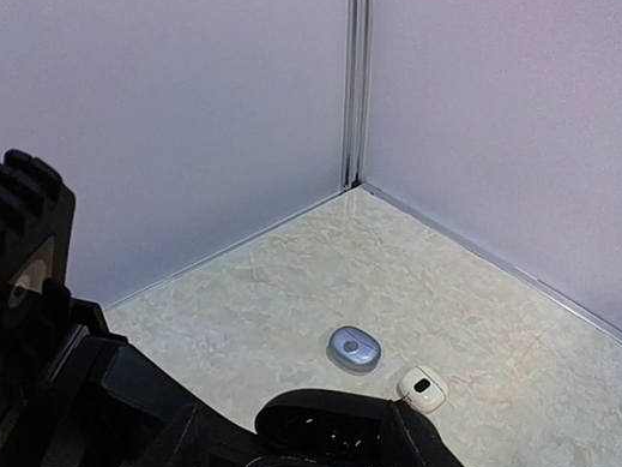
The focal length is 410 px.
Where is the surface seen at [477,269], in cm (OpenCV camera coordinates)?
(25.6, 5.7, 59.4)

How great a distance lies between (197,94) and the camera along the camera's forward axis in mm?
514

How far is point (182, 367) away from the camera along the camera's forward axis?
0.452 m

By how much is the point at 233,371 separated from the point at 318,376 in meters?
0.099

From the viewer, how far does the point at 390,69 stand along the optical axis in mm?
643

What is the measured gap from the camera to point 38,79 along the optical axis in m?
0.359

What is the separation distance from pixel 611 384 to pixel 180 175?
25.97 inches

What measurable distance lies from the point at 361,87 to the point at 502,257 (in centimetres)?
38.2

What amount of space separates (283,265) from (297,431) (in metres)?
0.496

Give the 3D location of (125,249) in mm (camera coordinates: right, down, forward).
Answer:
(-265, 24, 544)

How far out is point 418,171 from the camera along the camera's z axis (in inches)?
27.22

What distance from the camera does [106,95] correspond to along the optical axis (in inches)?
16.79

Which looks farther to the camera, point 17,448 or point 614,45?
point 614,45

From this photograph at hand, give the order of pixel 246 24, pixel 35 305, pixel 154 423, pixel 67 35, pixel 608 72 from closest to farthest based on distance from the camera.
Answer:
pixel 35 305 → pixel 154 423 → pixel 67 35 → pixel 608 72 → pixel 246 24

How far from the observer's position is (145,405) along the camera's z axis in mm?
107

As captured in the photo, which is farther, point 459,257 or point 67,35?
point 459,257

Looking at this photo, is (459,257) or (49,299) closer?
(49,299)

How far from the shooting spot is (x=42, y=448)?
0.274ft

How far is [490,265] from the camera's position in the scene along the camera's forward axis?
0.600 m

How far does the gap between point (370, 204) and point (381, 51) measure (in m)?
0.271

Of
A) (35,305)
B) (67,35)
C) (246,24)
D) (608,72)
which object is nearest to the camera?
(35,305)

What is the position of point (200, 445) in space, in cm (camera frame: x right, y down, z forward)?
(-2.6, 5.1, 8.6)

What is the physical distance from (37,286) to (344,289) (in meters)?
0.512
